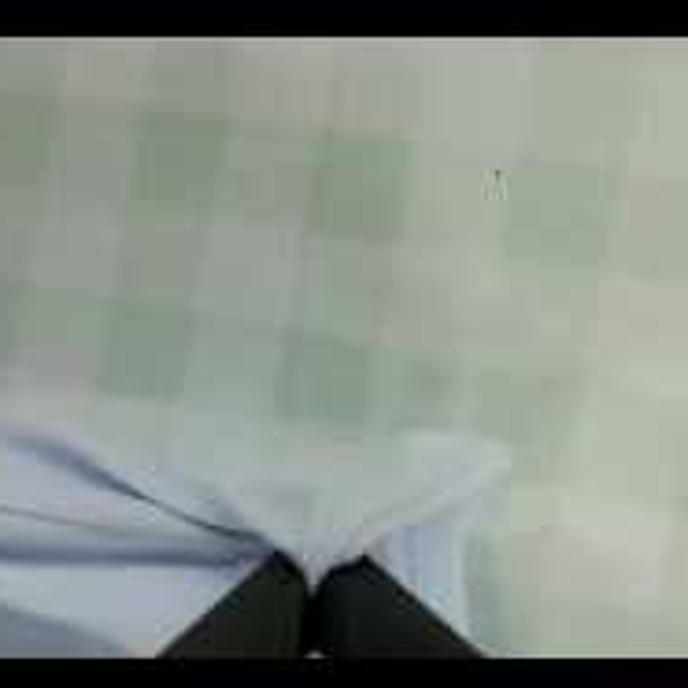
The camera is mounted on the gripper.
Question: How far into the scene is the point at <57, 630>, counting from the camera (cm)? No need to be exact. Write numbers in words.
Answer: thirty-two centimetres

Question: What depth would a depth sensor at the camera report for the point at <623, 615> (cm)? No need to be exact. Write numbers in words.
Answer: thirty-one centimetres

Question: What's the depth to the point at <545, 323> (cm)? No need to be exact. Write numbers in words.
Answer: thirty-three centimetres

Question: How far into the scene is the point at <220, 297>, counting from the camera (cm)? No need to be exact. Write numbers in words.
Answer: thirty-six centimetres

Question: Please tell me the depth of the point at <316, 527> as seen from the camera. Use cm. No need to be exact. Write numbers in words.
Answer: thirty-three centimetres

